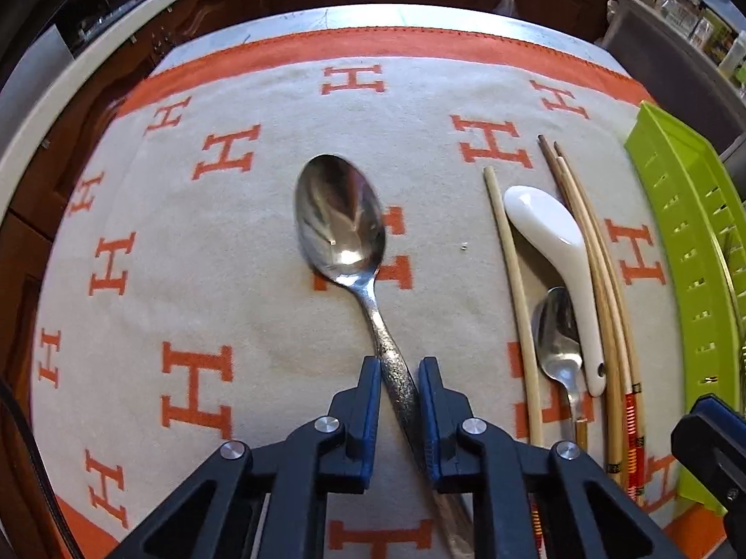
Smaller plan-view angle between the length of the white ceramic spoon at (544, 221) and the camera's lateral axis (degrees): 68
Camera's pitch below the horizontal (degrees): 69
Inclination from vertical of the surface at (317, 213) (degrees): 72
